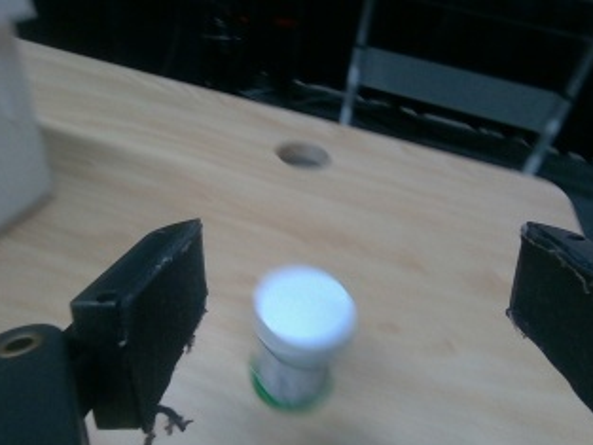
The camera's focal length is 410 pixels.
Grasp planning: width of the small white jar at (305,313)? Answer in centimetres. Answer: 3.6 cm
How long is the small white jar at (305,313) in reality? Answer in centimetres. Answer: 6.7 cm
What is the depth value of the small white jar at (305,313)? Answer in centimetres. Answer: 16.6 cm
